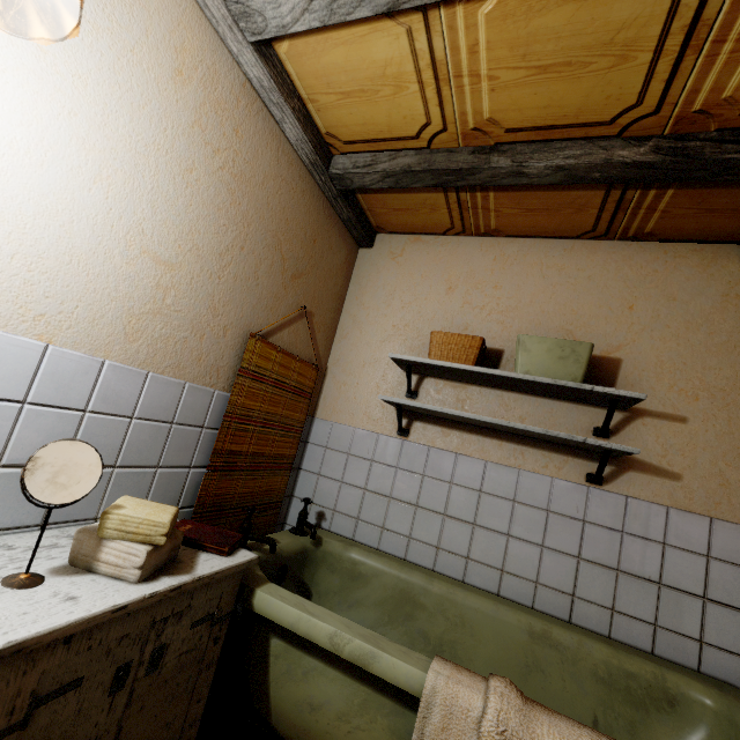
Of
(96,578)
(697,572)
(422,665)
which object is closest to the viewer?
(96,578)

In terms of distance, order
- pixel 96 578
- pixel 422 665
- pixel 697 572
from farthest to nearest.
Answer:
pixel 697 572 → pixel 422 665 → pixel 96 578

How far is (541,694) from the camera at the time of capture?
1704 mm

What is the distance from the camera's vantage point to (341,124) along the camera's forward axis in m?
1.90

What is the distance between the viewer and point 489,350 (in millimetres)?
2332

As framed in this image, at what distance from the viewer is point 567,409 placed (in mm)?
2104

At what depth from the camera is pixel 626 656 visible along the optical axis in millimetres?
1664

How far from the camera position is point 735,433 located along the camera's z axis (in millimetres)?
1828

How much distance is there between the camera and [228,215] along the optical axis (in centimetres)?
165

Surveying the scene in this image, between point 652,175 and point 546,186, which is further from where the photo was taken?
point 546,186

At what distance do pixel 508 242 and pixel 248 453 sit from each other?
210cm

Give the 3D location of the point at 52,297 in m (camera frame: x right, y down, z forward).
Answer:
(-0.95, -0.22, 1.10)

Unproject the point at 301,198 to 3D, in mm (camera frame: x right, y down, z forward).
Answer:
(-391, -975, 2102)

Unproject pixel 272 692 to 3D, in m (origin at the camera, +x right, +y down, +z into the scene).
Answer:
(-0.38, 1.24, 1.43)

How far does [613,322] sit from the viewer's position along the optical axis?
2.13m

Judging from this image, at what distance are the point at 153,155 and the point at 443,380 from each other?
6.03ft

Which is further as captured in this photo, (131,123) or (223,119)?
(223,119)

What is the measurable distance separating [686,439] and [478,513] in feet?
3.69

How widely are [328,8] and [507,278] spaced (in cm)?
166

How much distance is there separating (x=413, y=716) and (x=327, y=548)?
1.03 m

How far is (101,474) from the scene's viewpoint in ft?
3.27

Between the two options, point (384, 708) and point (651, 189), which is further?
point (651, 189)

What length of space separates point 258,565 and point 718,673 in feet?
6.87
